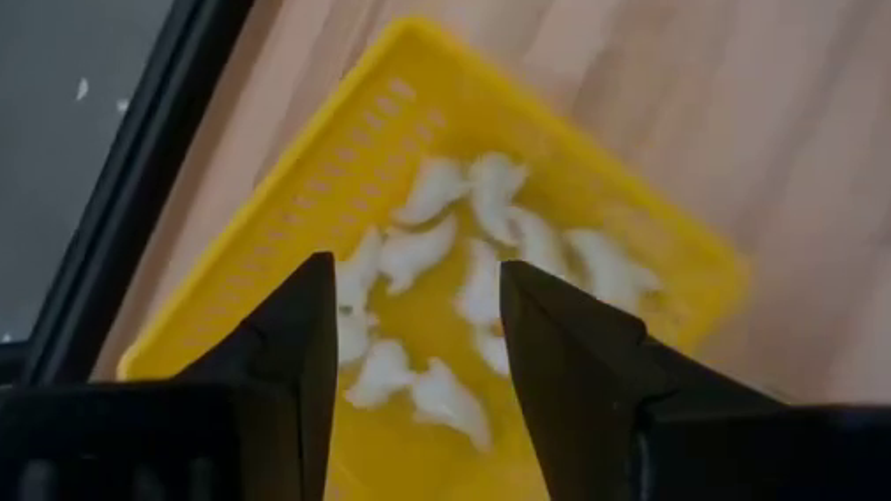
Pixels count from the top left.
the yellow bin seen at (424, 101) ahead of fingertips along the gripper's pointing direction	92 millimetres.
